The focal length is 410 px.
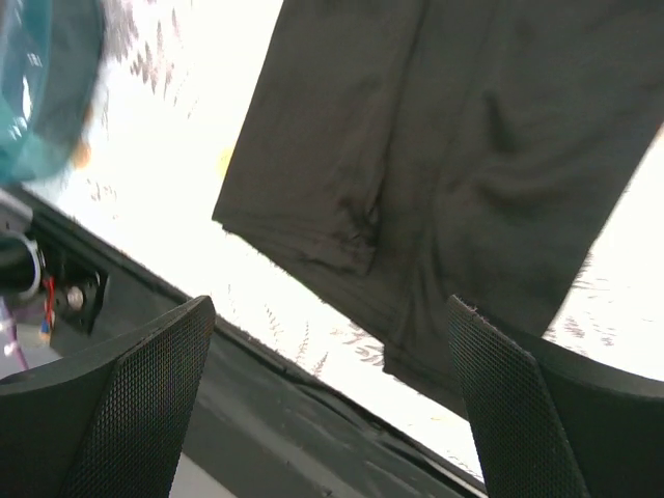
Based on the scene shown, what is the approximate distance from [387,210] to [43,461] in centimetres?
22.4

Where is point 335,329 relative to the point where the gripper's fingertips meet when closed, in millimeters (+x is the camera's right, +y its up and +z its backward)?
(4, -34, -138)

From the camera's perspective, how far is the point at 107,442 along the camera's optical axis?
81 mm

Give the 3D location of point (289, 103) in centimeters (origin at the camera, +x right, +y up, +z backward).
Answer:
(-3.0, 10.6, -28.7)

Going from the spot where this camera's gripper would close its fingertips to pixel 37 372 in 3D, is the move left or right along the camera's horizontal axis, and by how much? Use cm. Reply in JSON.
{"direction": "left", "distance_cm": 5.7}

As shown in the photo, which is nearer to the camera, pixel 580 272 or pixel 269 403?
pixel 580 272

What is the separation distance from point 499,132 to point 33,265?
42.8 cm

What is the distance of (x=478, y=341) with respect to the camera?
0.117 metres

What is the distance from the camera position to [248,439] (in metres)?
0.326

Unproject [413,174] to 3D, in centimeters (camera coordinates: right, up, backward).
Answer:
(5.1, 4.9, -25.6)

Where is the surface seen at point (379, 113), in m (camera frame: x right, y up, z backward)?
(0.030, 0.090, -0.262)

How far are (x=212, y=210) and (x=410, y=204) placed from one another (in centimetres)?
15.8

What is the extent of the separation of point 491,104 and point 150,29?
0.280 metres

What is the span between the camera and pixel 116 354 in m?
0.091

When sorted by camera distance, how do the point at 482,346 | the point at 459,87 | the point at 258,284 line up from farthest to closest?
the point at 258,284 > the point at 459,87 > the point at 482,346

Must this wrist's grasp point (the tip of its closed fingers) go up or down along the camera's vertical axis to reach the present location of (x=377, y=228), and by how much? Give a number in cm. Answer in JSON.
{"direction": "up", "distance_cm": 3.5}

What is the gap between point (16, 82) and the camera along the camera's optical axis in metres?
0.310

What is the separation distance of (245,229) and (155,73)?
0.515 feet

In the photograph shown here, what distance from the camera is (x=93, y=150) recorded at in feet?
1.222

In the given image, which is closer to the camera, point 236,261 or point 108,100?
point 236,261

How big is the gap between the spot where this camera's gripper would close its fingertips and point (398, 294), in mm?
124

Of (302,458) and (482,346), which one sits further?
(302,458)

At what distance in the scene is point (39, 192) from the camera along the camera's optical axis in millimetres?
410

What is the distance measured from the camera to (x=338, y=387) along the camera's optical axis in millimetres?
290

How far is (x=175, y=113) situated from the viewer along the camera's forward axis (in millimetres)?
330

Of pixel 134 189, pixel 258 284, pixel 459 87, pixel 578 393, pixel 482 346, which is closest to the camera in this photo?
pixel 578 393

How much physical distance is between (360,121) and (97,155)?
0.257m
